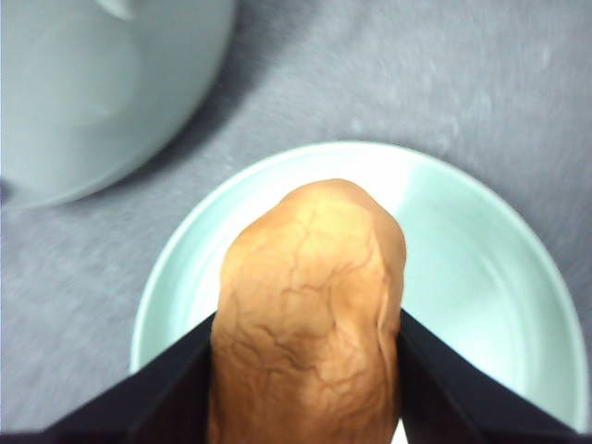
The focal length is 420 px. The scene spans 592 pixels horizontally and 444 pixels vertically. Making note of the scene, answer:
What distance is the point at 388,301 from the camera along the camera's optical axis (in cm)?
9.4

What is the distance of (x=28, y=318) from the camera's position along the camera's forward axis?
25.6 centimetres

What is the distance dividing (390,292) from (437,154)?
15.3 cm

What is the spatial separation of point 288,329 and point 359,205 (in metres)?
0.04

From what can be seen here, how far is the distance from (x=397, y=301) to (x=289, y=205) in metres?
0.03

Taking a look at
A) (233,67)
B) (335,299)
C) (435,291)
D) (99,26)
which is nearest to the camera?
(335,299)

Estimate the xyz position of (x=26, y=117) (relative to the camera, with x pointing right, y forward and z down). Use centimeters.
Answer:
(-11.4, 17.2, -4.3)

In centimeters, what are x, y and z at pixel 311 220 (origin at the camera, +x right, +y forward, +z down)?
(0.2, 9.9, 0.0)

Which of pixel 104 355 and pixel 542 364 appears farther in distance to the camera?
pixel 104 355

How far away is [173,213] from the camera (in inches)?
9.96

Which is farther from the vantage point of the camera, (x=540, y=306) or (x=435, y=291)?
(x=435, y=291)

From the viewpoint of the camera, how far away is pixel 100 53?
0.17m

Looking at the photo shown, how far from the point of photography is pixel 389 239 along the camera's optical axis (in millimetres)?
102

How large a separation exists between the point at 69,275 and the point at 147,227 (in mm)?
57

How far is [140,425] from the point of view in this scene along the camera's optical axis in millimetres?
69

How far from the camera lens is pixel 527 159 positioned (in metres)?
0.22

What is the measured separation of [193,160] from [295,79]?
0.08 metres

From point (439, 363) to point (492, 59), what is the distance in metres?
0.20

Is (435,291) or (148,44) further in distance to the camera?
(435,291)

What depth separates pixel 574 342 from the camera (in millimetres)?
173

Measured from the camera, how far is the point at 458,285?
20.6 centimetres

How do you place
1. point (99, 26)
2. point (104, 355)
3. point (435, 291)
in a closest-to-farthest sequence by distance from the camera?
point (99, 26) < point (435, 291) < point (104, 355)

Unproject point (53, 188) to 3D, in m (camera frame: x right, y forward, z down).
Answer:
(-0.128, 0.215, -0.017)
